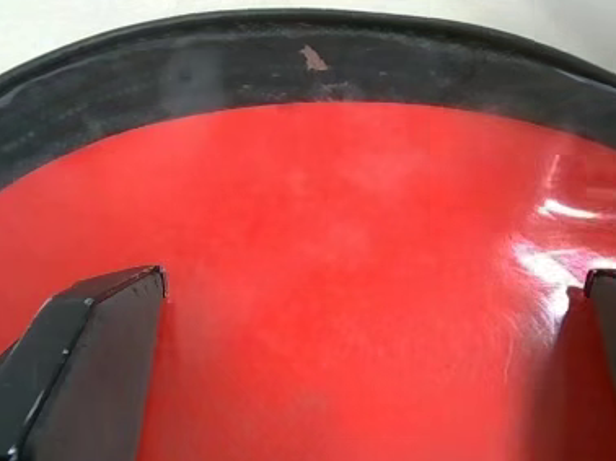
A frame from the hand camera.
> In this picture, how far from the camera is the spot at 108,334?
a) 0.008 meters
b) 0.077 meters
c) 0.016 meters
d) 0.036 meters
b
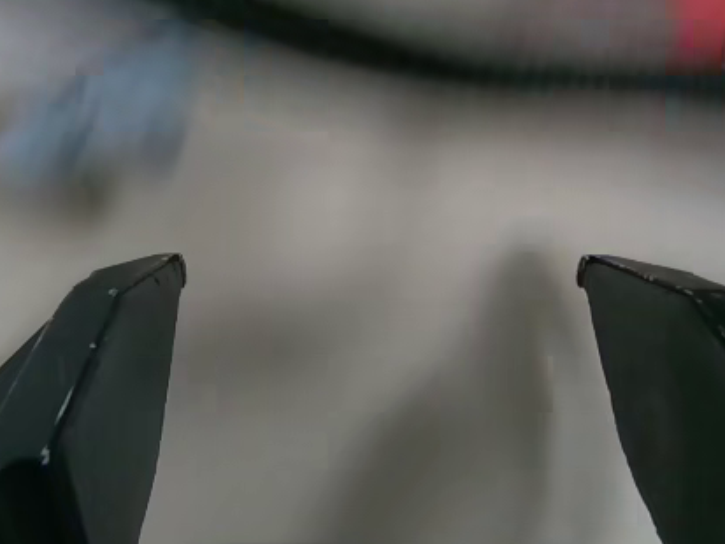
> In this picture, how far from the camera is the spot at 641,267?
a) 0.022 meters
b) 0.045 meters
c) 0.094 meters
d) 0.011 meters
c
